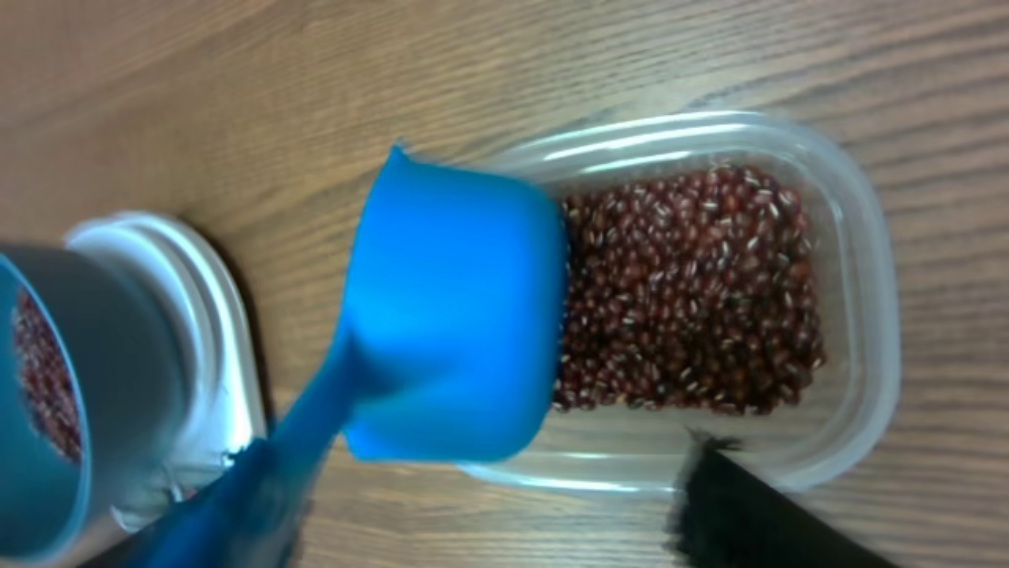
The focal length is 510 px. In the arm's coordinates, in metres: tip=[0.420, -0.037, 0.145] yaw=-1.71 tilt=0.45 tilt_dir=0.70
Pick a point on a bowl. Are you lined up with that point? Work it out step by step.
Bowl: at (103, 316)
Spot straight below the gripper: (604, 328)
Error right in the picture: about -0.229 m
Error up in the picture: about -0.003 m
Picture right, in the arm's axes = (cos(yaw), sin(yaw)) = (cos(-1.71), sin(-1.71)) = (-0.139, -0.990)
Picture up, in the arm's axes = (-sin(yaw), cos(yaw)) = (0.990, -0.139)
Move = error right * picture right + error up * picture up = -0.229 * (-0.139, -0.990) + (-0.003) * (0.990, -0.139) = (0.029, 0.227) m
New position = tip + move = (0.420, -0.037) + (0.029, 0.227) = (0.449, 0.190) m
Distance to move = sqrt(0.029^2 + 0.227^2) = 0.229 m
Lined up (within 0.02 m)? 0.229 >= 0.02, so no
